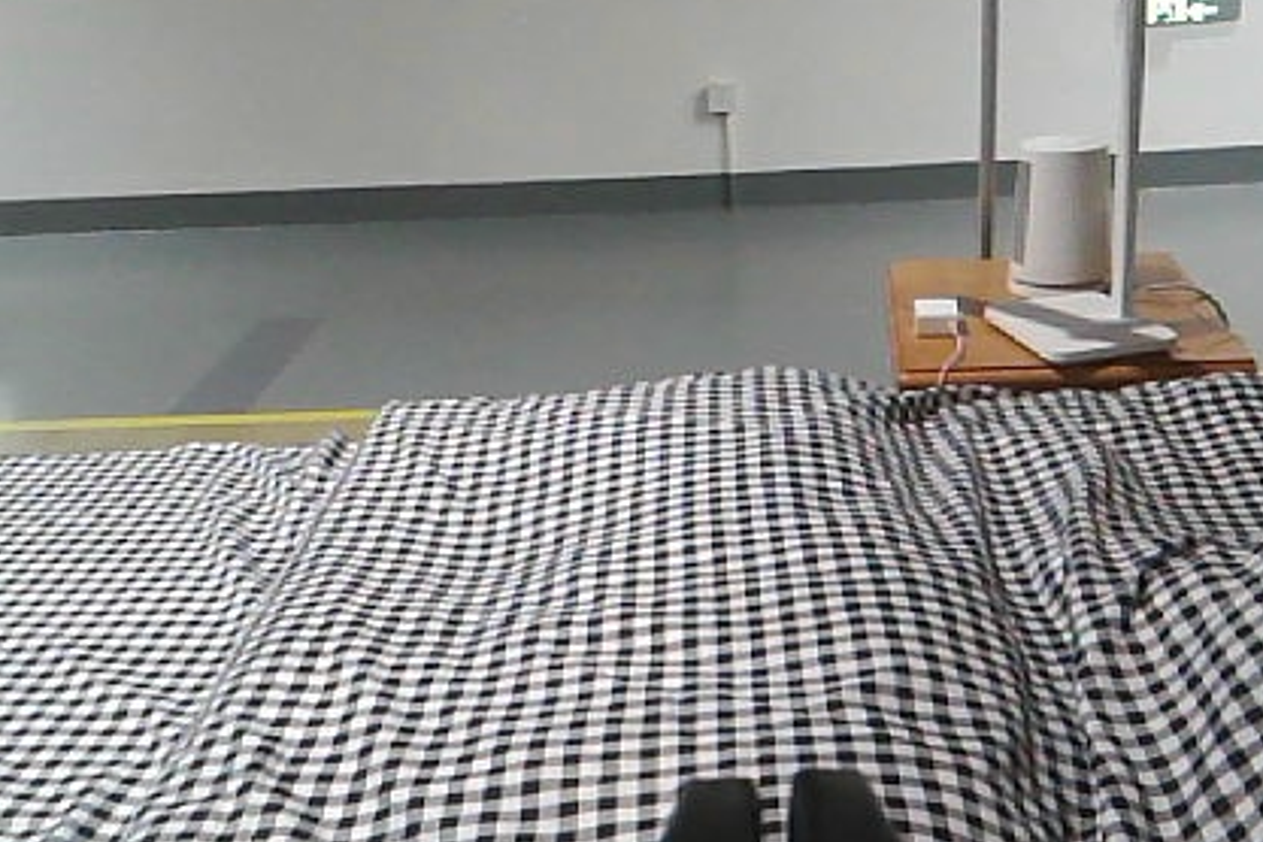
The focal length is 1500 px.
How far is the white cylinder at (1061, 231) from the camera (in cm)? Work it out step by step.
True size ≈ 18.0 cm
Edges: (1061, 137), (1061, 286)
Size in pixels = 286 - 137 = 149 px
Distance = focal length · true size / size in pixels = 1500 · 18.0 / 149 = 181.2 cm
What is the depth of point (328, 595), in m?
1.077
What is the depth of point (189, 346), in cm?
355.9
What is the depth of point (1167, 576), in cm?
99.4
